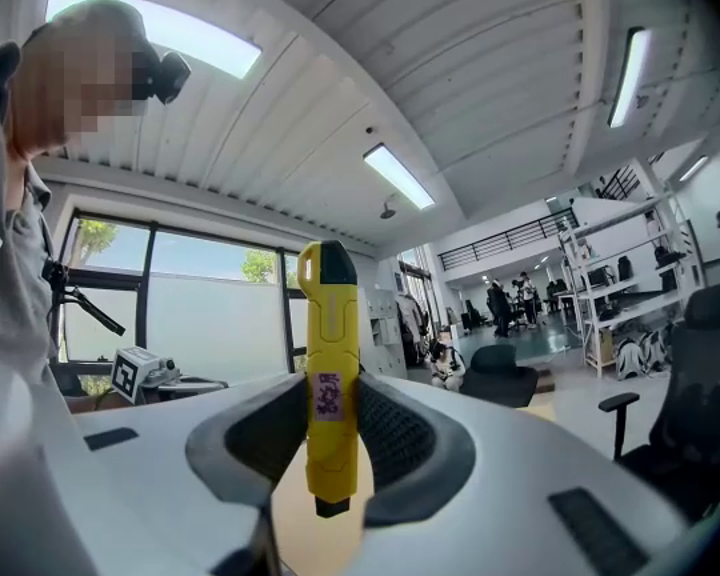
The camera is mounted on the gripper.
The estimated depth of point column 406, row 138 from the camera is 1.45 metres.
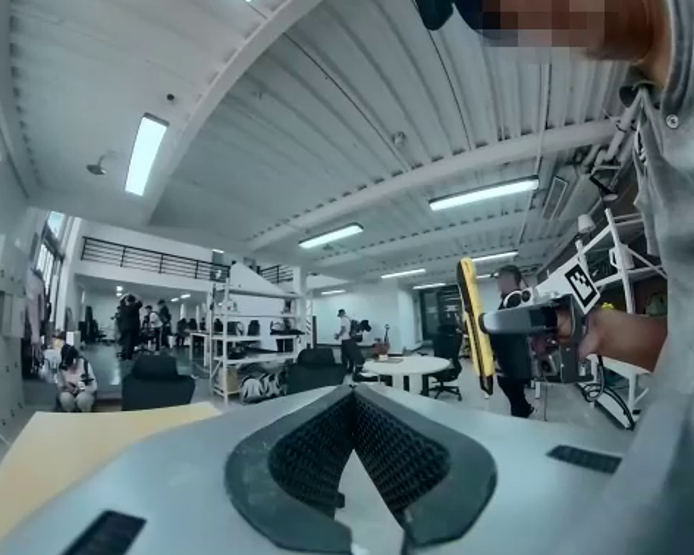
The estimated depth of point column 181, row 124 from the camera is 1.44 metres.
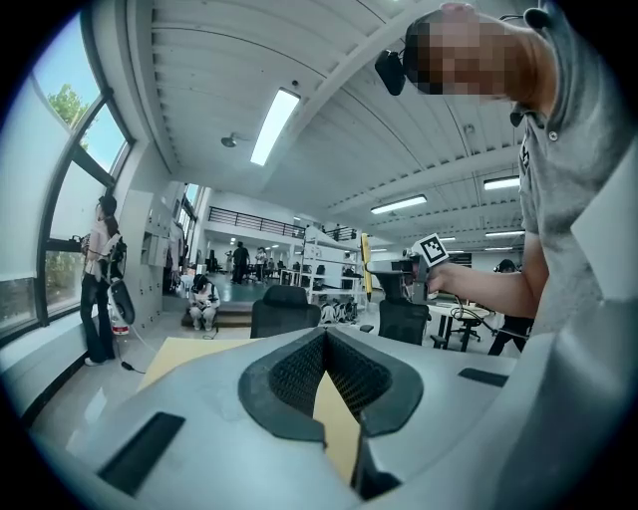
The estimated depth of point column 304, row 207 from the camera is 3.86 metres.
